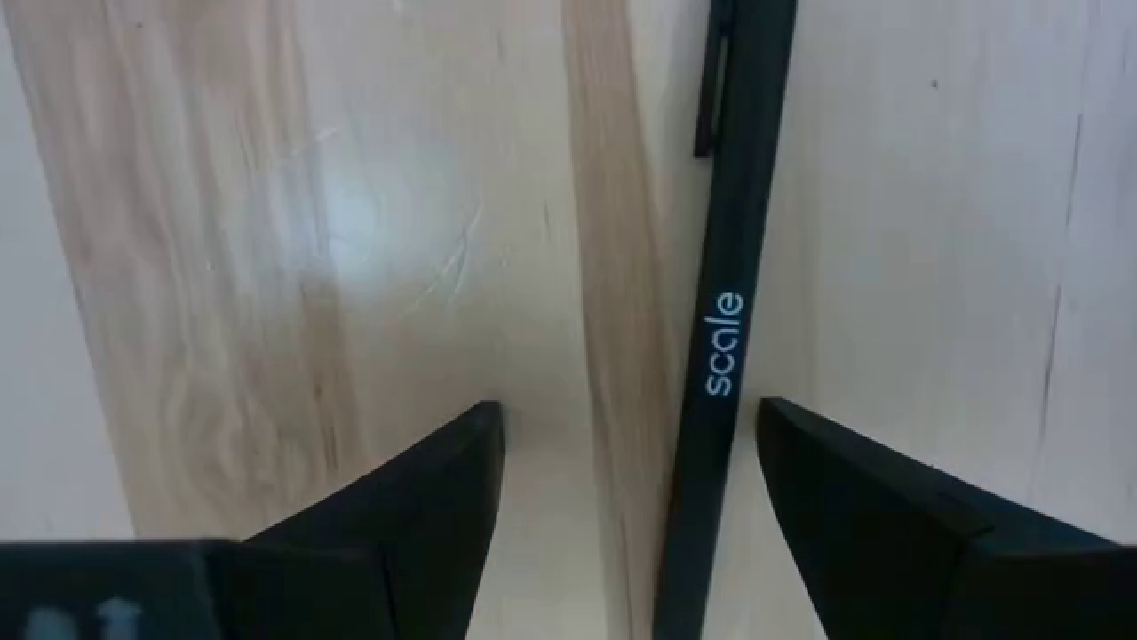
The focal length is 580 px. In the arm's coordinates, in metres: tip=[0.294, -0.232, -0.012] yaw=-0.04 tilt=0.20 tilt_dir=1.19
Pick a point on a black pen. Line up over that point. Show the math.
Black pen: pixel (743, 141)
Going straight down, the gripper lands at: (627, 427)
Offset right in the image ≈ 0.017 m
Offset up in the image ≈ 0.051 m
Image right, in the arm's axes = (cos(yaw), sin(yaw)) = (cos(-0.04), sin(-0.04)) = (0.999, -0.040)
Image up, in the arm's axes = (-sin(yaw), cos(yaw)) = (0.040, 0.999)
Move = offset right * image right + offset up * image up = 0.017 * (0.999, -0.040) + 0.051 * (0.040, 0.999) = (0.019, 0.050) m
Goal = tip + move = (0.294, -0.232) + (0.019, 0.050) = (0.313, -0.182) m
Distance to move = sqrt(0.019^2 + 0.050^2) = 0.053 m
Already lined up (within 0.02 m)? 0.053 >= 0.02, so no
